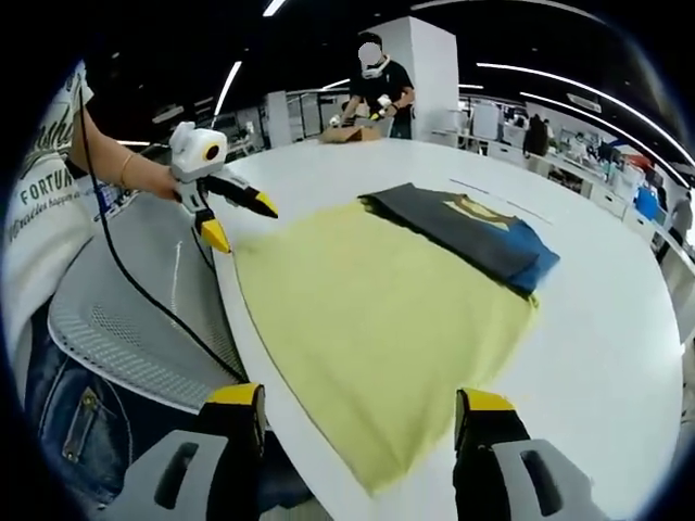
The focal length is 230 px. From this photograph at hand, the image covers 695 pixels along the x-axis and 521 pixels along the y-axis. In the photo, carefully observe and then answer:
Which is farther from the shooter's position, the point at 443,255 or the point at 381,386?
the point at 443,255

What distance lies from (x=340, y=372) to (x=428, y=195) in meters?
0.386

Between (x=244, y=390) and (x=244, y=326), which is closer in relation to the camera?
(x=244, y=390)

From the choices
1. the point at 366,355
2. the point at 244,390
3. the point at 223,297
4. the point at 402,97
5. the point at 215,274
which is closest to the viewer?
the point at 244,390

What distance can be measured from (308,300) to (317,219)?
17.7 cm

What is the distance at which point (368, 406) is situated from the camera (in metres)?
0.146

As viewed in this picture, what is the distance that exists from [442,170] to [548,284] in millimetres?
509

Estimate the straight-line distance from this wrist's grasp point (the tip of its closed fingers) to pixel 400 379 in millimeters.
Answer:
42

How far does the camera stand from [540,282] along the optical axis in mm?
212

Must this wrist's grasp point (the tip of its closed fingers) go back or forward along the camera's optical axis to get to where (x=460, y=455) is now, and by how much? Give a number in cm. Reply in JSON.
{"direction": "back", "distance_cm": 6.2}

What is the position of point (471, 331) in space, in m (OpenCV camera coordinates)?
(0.100, 0.045, 0.180)

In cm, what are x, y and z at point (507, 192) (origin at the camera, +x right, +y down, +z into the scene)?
(38.5, -22.5, 46.6)

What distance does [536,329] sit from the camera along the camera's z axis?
0.548ft

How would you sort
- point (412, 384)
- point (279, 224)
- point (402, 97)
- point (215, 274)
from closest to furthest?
point (412, 384) < point (215, 274) < point (279, 224) < point (402, 97)

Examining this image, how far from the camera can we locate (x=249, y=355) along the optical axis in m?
0.188

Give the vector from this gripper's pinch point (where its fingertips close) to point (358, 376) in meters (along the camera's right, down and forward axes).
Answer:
(-0.010, 0.018, 0.038)

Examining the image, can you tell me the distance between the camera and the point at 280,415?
0.477 feet

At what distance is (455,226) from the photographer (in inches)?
12.28

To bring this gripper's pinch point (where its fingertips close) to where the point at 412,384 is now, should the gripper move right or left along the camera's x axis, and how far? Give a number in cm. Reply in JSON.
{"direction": "right", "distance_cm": 2.9}

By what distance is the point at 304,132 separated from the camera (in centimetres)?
478.5

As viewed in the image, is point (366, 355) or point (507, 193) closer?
point (366, 355)

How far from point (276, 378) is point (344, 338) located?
68 mm

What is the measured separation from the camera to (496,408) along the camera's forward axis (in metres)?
0.073

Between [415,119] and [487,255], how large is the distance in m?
2.866

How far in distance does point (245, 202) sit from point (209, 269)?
0.117m

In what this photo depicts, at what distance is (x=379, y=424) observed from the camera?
135 mm

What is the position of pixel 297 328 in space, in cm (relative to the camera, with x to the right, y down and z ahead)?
(-5.6, 4.5, 20.6)
